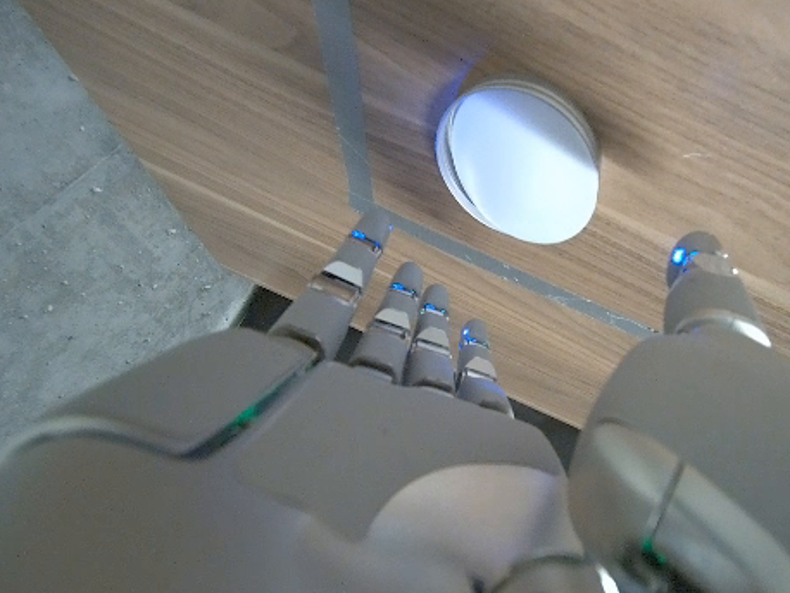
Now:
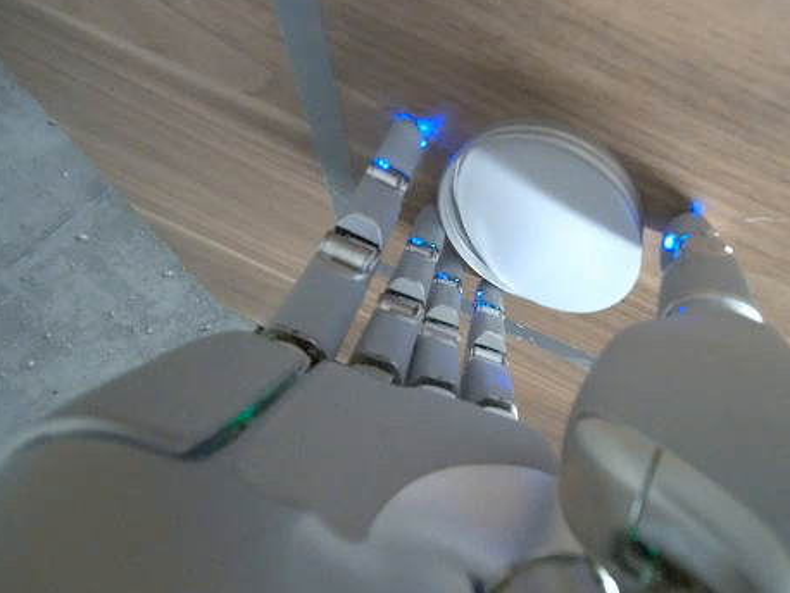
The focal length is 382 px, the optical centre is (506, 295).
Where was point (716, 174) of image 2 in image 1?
[659, 117]
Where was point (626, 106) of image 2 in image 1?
[590, 60]
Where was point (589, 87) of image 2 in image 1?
[561, 44]
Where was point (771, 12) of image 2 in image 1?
out of view
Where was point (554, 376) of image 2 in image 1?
[536, 316]
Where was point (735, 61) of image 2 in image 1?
[666, 24]
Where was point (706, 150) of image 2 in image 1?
[650, 97]
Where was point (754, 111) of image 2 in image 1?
[682, 64]
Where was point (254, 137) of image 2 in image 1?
[274, 90]
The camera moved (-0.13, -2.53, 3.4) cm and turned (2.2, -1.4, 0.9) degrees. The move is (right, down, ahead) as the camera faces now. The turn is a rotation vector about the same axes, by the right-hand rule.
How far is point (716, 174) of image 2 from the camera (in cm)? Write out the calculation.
In image 1: (659, 117)
Lens distortion: small, but non-square pixels can throw off triangulation
Estimated depth: about 11.4 cm
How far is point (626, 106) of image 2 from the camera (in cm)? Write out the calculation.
In image 1: (590, 60)
Lens distortion: small, but non-square pixels can throw off triangulation
Estimated depth: about 11.1 cm
